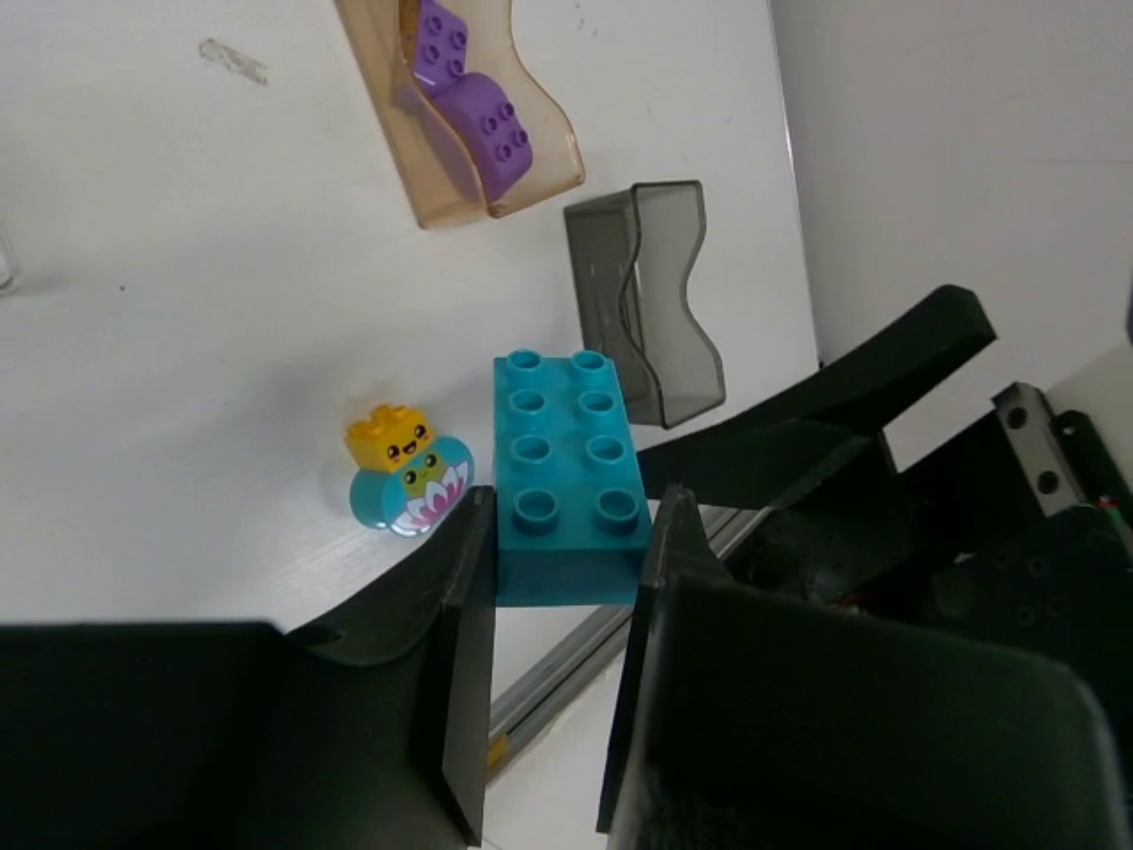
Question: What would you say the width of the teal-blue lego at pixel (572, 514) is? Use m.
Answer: 0.030

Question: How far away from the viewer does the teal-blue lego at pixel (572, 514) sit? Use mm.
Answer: 138

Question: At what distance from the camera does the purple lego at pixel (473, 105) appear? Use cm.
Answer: 36.8

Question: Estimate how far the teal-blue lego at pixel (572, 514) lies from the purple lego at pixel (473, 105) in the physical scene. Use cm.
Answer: 30.3

